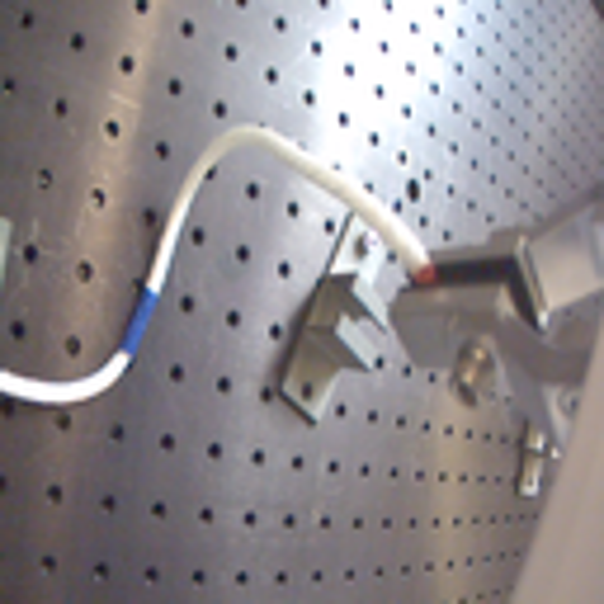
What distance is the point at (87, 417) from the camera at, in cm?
20.2 cm
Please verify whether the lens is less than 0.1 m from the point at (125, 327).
no
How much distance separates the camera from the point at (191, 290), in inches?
9.1 in
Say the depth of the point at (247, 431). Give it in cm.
24.7 cm
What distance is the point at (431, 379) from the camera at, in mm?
331 mm
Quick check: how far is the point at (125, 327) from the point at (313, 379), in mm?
102 mm
